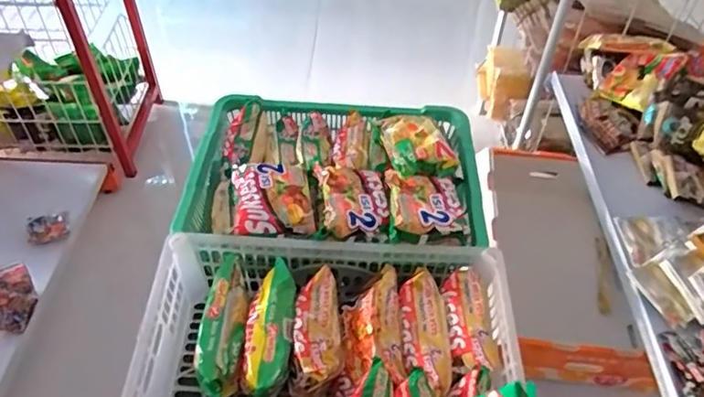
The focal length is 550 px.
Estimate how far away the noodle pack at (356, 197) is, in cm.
78.0
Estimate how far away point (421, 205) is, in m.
0.77
